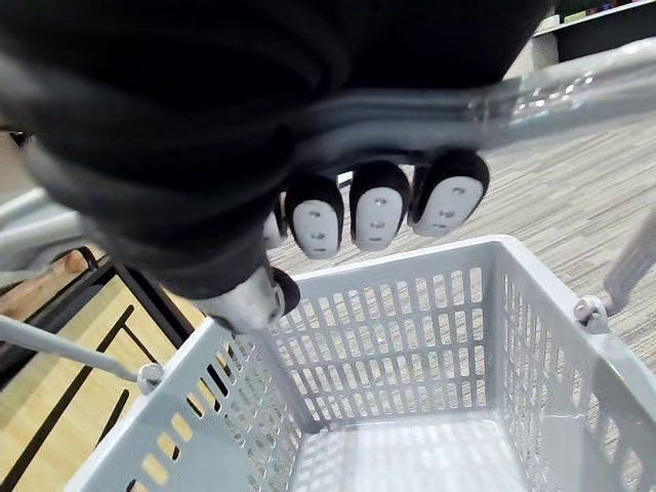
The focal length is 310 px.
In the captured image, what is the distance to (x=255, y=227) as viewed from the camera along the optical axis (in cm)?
6.4

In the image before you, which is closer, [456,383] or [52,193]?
[52,193]

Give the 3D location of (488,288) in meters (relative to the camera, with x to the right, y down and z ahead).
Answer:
(0.138, 0.025, 0.255)

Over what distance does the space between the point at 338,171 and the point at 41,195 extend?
0.066 m

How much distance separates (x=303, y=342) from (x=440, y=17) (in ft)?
0.958

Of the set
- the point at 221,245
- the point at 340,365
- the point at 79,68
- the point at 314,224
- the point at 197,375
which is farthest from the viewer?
the point at 340,365

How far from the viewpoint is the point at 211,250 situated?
61mm

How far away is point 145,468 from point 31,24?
0.692 feet

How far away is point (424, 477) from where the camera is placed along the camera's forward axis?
0.287 meters

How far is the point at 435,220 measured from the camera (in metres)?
0.089

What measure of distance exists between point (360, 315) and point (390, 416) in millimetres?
128

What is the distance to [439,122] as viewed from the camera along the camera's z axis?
6.8 centimetres

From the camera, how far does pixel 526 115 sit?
0.064 m

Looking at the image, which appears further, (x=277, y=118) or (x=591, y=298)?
(x=591, y=298)

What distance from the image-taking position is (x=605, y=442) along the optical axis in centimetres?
11.4

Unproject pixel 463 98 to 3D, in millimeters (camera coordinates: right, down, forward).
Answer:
(30, -34, 65)

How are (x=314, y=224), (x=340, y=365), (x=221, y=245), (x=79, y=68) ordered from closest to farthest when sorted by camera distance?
(x=79, y=68), (x=221, y=245), (x=314, y=224), (x=340, y=365)

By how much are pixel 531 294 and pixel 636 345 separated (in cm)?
64.6

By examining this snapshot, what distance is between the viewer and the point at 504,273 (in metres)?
0.231

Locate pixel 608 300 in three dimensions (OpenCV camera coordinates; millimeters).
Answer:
(121, 18, 129)

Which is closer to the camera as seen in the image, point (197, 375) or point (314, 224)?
point (314, 224)

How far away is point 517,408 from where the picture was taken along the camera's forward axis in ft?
0.809

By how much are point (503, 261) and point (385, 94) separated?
0.688 feet
